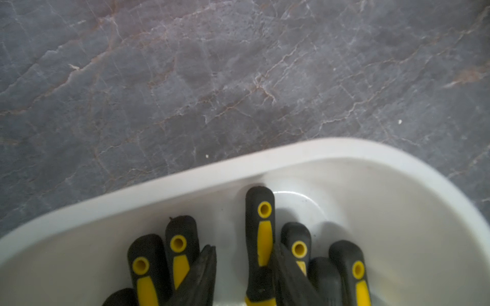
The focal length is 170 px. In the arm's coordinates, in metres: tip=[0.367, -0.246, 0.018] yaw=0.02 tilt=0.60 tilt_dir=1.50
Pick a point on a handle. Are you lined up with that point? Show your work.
Handle: pixel (259, 198)
Going straight down, the gripper lands at: (243, 250)
Offset right in the picture ≈ 0.009 m
Offset up in the picture ≈ 0.028 m
Picture right, in the arm's axes = (cos(yaw), sin(yaw)) = (cos(0.02), sin(0.02)) = (1.000, 0.020)
Picture up, in the arm's axes = (-sin(yaw), cos(yaw)) = (-0.020, 1.000)
Move = offset right × picture right + offset up × picture up = 0.009 × (1.000, 0.020) + 0.028 × (-0.020, 1.000) = (0.008, 0.028) m
Goal = tip + move = (0.367, -0.246) + (0.008, 0.028) = (0.375, -0.218) m
Length of the move = √(0.008² + 0.028²) = 0.029 m
Lined up (within 0.02 m)? 0.029 ≥ 0.02, so no
